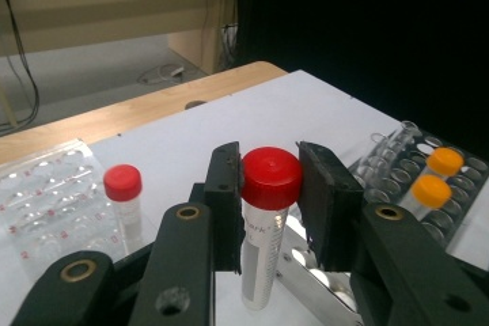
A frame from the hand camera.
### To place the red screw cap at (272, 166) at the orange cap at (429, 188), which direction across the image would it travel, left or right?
Right

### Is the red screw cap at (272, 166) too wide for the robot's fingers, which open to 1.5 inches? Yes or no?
No

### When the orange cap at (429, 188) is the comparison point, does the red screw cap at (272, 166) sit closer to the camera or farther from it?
Closer

